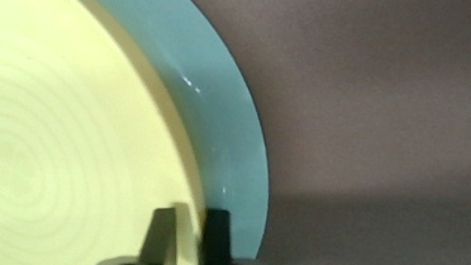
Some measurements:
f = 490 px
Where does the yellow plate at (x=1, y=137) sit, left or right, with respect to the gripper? left
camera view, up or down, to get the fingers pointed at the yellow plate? up
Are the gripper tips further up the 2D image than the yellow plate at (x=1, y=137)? no
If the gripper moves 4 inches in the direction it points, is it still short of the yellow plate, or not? no
